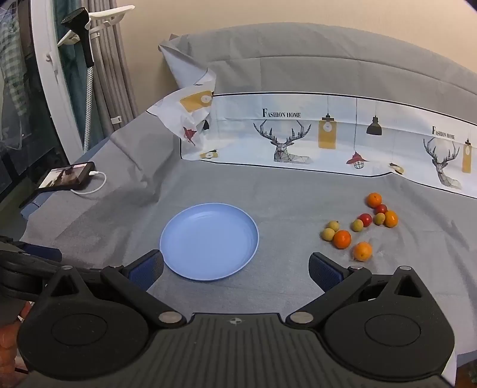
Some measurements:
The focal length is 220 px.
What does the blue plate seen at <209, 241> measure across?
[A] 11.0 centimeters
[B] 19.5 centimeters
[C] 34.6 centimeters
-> B
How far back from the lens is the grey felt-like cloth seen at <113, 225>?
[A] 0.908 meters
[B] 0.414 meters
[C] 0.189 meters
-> B
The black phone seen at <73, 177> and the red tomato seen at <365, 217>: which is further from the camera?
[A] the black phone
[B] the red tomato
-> B
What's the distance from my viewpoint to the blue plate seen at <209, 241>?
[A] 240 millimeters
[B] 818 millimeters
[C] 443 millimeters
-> C
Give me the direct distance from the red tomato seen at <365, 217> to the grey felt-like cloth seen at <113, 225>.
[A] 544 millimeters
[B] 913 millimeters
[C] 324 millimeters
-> A
